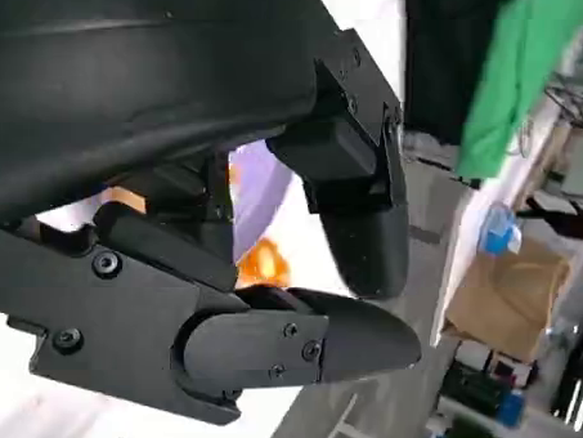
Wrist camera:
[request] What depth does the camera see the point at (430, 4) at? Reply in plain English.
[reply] It's about 73 cm away.
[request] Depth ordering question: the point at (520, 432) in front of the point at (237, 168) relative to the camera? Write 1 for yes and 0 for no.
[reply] 0
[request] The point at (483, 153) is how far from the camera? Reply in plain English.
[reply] Estimated at 87 cm.
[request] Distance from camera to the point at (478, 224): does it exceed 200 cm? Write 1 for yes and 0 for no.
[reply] 0
